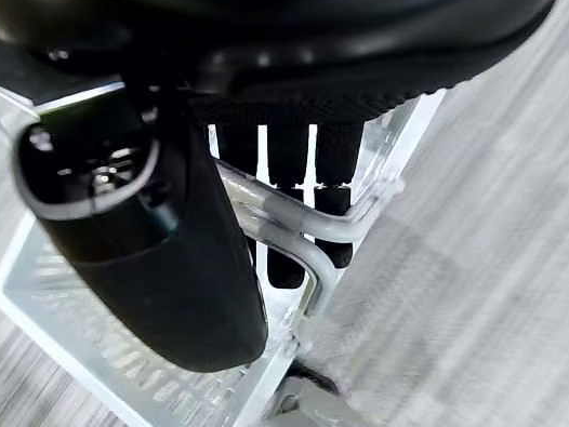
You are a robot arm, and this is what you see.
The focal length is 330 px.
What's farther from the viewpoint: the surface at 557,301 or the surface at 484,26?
the surface at 557,301
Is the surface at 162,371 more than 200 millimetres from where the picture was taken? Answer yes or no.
yes
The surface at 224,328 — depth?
about 76 millimetres
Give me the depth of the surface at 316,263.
about 108 millimetres
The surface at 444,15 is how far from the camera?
about 50 millimetres
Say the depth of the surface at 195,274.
about 63 millimetres
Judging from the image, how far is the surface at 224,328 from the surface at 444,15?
about 72 millimetres
